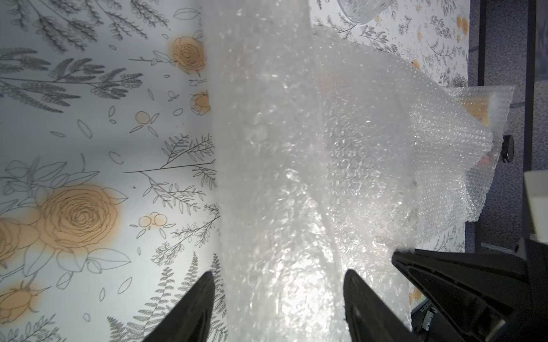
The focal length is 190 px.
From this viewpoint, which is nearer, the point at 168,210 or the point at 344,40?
the point at 168,210

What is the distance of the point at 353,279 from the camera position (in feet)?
0.284

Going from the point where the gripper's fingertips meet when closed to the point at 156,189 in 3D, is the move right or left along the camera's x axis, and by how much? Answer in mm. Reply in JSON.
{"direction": "left", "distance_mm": 97}

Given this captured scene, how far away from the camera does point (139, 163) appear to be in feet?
0.490

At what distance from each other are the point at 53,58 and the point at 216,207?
14.5cm

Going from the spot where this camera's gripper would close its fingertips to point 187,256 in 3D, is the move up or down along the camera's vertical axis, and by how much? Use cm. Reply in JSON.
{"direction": "down", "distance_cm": 2.1}

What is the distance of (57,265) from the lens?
0.419 feet

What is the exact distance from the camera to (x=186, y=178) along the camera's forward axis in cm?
16.7

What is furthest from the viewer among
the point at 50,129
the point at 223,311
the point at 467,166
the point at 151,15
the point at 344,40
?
the point at 467,166

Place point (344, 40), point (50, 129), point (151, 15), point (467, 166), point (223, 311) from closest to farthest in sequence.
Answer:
point (50, 129) → point (151, 15) → point (223, 311) → point (344, 40) → point (467, 166)

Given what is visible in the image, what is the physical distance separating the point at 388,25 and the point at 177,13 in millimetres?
323

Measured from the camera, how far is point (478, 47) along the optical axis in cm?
54.3

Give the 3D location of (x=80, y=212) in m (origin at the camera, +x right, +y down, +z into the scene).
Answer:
(-0.136, 0.027, 0.133)

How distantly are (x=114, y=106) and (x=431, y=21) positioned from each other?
1.830 feet

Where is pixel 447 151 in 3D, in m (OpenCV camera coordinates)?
(0.309, -0.032, 0.347)

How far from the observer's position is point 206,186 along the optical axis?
17.5cm

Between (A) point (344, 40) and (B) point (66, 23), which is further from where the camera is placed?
(A) point (344, 40)

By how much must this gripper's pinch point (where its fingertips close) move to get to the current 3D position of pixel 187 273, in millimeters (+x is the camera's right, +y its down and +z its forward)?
(-78, 35, 73)

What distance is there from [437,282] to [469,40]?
2.293 feet

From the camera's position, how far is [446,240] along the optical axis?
0.459 metres

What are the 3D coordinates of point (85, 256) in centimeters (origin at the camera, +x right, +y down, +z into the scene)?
(-13.4, 5.7, 13.5)

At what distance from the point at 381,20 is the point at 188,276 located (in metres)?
0.416

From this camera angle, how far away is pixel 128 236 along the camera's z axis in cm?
14.7

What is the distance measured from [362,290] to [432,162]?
14.92 inches

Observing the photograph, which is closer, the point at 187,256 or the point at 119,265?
the point at 119,265

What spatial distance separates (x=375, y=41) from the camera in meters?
0.297

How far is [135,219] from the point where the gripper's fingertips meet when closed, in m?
0.123
